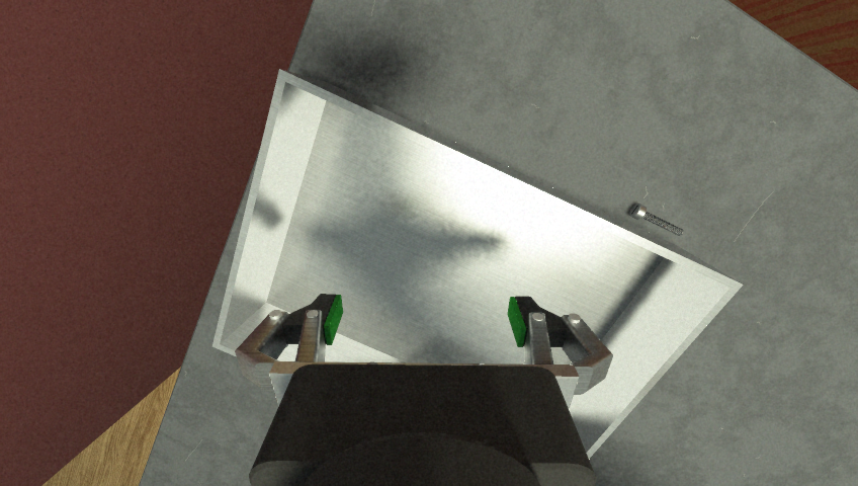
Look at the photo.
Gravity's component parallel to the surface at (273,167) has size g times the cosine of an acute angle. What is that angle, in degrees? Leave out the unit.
0
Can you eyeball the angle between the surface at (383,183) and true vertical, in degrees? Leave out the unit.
90
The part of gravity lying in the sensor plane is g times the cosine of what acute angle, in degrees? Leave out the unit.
70
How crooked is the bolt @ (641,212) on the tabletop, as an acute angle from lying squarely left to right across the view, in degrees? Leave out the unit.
25
